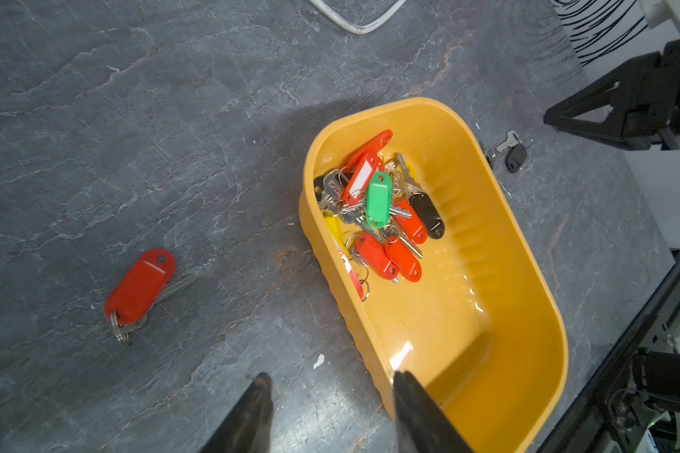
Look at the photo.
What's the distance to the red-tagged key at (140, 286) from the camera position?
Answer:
6.7 inches
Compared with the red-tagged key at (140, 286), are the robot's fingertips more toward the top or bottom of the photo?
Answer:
bottom
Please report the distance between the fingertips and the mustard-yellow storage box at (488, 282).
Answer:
8.7 inches
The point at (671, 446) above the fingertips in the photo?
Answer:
no
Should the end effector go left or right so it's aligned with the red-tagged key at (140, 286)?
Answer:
left
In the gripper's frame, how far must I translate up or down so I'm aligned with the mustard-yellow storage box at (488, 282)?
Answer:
down: 2.6 inches
